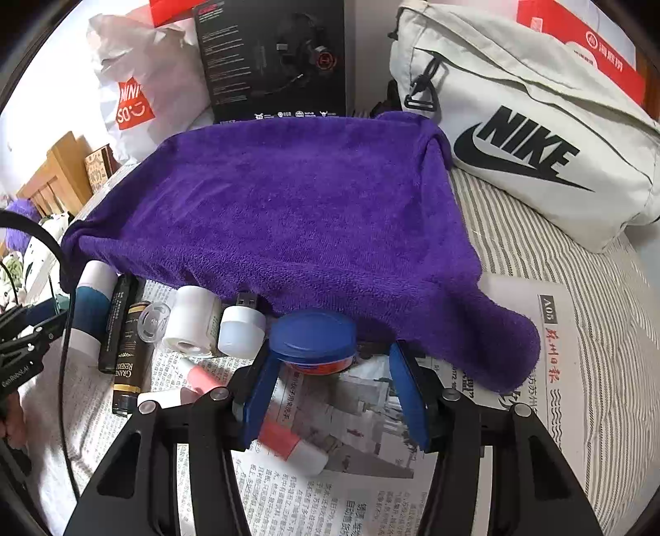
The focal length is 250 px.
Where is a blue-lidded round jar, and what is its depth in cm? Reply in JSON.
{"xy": [314, 339], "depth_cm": 9.5}
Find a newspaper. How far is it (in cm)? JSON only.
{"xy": [371, 494], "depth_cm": 8.3}
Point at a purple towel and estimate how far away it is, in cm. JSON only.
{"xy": [288, 207], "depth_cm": 18.8}
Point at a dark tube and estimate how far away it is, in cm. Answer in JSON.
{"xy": [129, 363], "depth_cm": 11.0}
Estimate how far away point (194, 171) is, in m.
0.243
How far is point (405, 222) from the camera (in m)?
0.173
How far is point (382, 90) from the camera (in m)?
0.316
